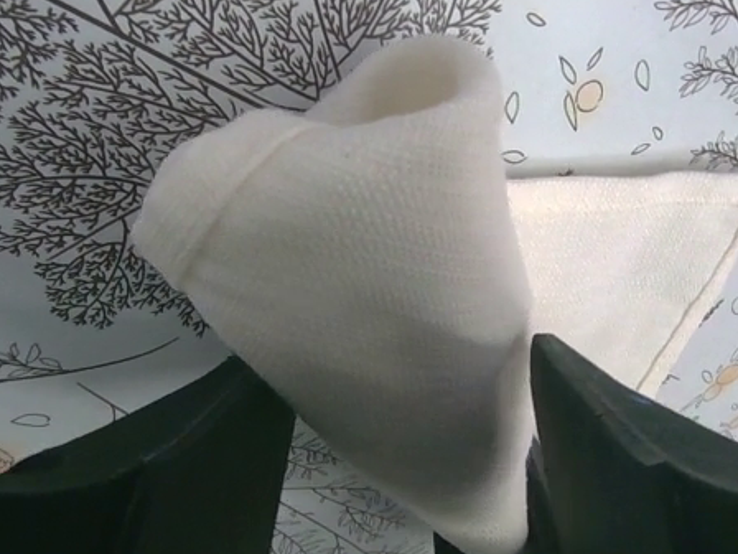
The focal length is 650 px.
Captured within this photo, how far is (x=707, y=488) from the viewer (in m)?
0.059

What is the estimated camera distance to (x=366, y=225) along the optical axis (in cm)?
10.2

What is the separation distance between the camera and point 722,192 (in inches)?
6.72

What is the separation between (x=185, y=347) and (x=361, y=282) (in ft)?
0.186

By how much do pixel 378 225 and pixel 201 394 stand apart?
0.039m

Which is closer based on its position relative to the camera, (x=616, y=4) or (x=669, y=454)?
(x=669, y=454)

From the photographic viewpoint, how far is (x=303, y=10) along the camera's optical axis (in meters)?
0.110

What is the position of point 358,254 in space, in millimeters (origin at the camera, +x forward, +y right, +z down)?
(105, -2, -4)

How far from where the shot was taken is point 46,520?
53mm

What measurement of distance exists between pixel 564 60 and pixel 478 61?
3.0cm

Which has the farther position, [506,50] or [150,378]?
[150,378]

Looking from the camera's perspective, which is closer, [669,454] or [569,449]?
[669,454]

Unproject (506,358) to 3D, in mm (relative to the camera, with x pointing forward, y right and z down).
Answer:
(131, 28, 17)

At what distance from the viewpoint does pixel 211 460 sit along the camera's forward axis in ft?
0.303

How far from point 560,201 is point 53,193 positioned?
0.107 metres

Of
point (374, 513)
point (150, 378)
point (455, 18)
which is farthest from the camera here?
point (374, 513)

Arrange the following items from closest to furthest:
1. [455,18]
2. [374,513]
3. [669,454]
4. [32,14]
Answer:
1. [669,454]
2. [32,14]
3. [455,18]
4. [374,513]

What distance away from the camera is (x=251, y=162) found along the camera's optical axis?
0.332ft

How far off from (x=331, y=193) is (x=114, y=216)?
47 mm

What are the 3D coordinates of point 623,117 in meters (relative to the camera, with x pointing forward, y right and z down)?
(0.146, 0.060, -0.037)

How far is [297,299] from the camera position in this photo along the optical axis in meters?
0.110

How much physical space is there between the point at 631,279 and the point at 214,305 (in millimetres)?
122

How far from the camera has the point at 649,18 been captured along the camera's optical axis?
0.132m
